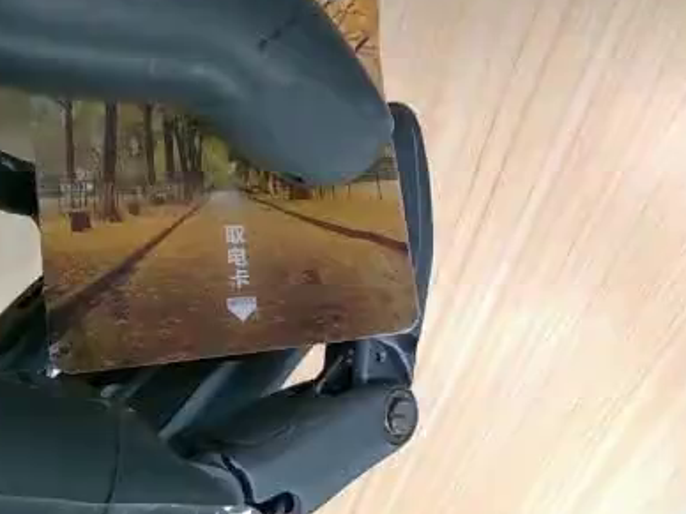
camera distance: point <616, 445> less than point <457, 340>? no
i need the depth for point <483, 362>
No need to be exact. That's 25 cm.
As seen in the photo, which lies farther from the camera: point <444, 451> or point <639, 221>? My answer is point <444, 451>.
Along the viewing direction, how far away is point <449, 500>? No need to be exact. Estimated at 30 cm.
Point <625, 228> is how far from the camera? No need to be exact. Around 23 cm.
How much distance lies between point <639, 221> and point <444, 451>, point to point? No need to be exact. About 11 cm, straight-line.
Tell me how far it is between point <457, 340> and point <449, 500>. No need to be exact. 10 cm
